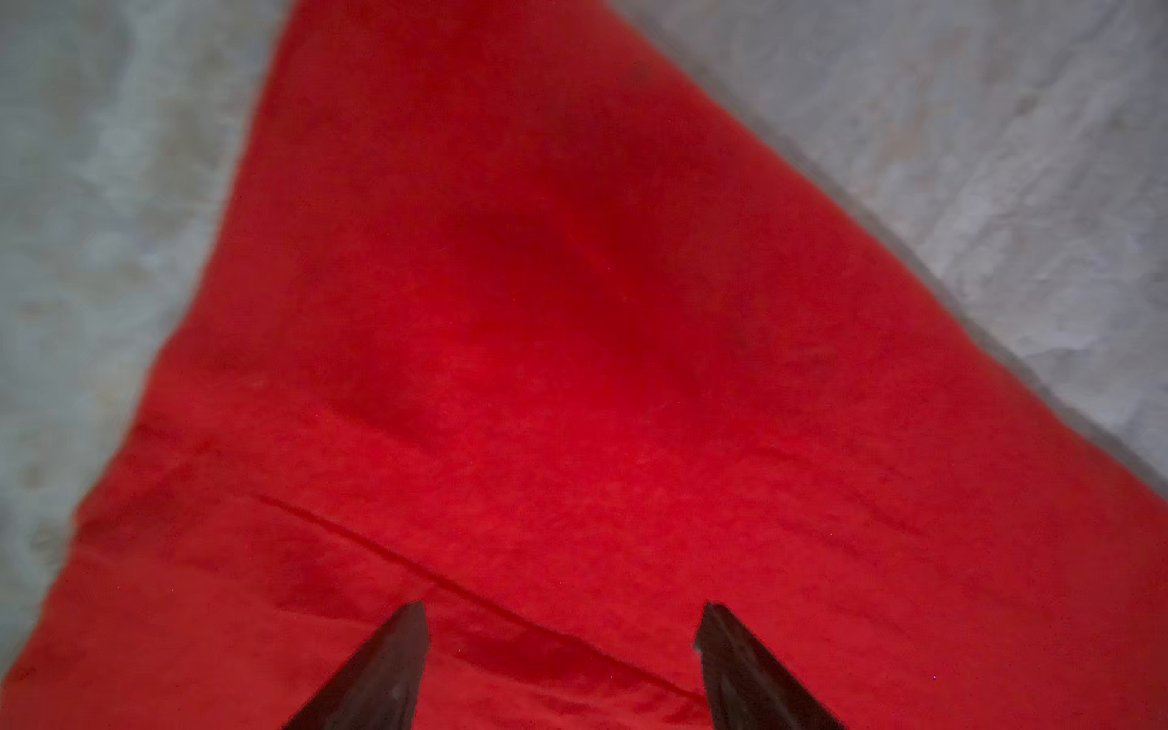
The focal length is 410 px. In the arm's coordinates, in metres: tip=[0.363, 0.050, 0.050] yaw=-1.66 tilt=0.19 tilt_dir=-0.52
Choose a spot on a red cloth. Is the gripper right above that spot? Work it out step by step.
Red cloth: pixel (553, 381)
Spot straight below the gripper: (554, 509)
Error right in the image ≈ 0.000 m
Error up in the image ≈ 0.041 m
Image right, in the arm's axes = (cos(yaw), sin(yaw)) = (cos(-1.66), sin(-1.66)) = (-0.089, -0.996)
Image up, in the arm's axes = (-sin(yaw), cos(yaw)) = (0.996, -0.089)
Move = error right * image right + error up * image up = 0.000 * (-0.089, -0.996) + 0.041 * (0.996, -0.089) = (0.041, -0.004) m
Target = tip + move = (0.363, 0.050) + (0.041, -0.004) = (0.404, 0.046) m
Length of the move = sqrt(0.041^2 + (-0.004)^2) = 0.041 m
Lined up (within 0.02 m)? 0.041 >= 0.02, so no
